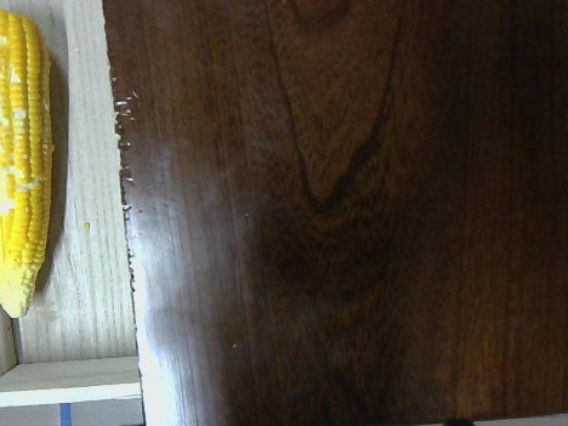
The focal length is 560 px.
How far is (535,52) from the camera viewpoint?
28.1 centimetres

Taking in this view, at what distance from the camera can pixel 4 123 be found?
316 mm

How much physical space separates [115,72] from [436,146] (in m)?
0.160

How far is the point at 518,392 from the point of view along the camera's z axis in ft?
0.956

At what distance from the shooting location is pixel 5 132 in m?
0.317

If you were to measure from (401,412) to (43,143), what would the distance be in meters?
0.256

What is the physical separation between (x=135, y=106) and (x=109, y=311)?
0.522ft

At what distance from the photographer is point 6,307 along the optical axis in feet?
1.129

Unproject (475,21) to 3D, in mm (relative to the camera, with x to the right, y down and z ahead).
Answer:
(91, -91, 279)

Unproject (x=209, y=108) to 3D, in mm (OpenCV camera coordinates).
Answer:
(-37, -51, 276)

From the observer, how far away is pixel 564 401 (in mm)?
292

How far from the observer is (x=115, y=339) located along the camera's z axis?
371 millimetres

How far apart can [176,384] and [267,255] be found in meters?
0.082

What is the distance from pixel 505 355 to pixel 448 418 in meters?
0.043

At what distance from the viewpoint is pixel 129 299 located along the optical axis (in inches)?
14.56

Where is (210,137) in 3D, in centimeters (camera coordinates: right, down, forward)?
(-3.6, -3.7, 27.7)

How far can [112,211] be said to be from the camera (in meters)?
0.366

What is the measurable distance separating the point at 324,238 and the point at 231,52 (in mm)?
101
